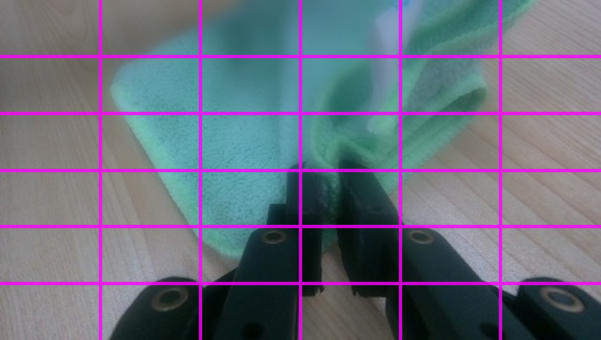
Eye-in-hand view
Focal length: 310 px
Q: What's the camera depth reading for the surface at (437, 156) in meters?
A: 0.106 m
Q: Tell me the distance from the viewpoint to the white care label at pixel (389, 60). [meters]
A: 0.078 m
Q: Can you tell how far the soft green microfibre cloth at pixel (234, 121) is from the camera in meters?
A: 0.127 m
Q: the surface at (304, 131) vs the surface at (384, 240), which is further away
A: the surface at (304, 131)
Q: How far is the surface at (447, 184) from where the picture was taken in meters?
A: 0.114 m
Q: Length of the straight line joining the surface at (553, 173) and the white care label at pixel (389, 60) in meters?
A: 0.081 m
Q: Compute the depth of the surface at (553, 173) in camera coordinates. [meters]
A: 0.109 m
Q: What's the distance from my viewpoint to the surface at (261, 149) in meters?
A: 0.116 m
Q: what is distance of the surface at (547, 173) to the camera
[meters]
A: 0.110 m
